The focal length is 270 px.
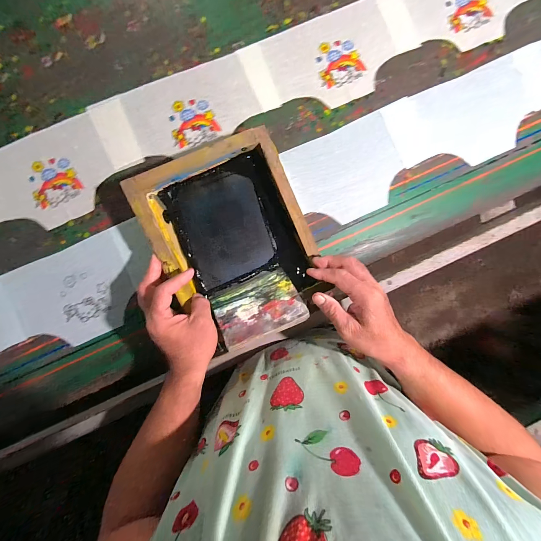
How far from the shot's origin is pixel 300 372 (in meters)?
0.38

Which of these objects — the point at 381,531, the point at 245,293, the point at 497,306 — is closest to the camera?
the point at 381,531

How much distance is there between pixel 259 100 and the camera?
0.46m

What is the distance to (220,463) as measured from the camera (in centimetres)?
27.9

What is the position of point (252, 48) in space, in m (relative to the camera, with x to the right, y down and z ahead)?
(-0.030, -0.373, 0.454)

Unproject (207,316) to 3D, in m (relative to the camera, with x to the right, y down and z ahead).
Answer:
(-0.089, 0.065, 0.379)

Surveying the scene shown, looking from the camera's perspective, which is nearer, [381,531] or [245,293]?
[381,531]

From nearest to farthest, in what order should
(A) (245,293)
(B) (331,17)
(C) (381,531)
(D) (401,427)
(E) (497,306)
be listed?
(C) (381,531) → (D) (401,427) → (A) (245,293) → (B) (331,17) → (E) (497,306)

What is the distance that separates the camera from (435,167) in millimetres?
472

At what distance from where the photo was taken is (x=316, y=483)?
0.25 m

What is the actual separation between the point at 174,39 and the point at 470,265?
5.714 feet

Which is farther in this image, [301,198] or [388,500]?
[301,198]

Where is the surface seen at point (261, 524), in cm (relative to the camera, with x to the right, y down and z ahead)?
(-0.7, 21.0, 22.4)

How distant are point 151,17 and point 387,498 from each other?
72.5cm

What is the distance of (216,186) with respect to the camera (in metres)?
0.44

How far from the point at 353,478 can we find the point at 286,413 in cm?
9.8

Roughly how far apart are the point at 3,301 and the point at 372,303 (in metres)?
0.58

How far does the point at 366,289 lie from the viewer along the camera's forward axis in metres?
0.35

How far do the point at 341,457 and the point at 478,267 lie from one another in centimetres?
168.3

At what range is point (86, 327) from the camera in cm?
44.6

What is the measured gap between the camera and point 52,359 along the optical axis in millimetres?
441

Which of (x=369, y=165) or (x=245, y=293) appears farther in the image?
(x=369, y=165)

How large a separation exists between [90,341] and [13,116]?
0.39 metres
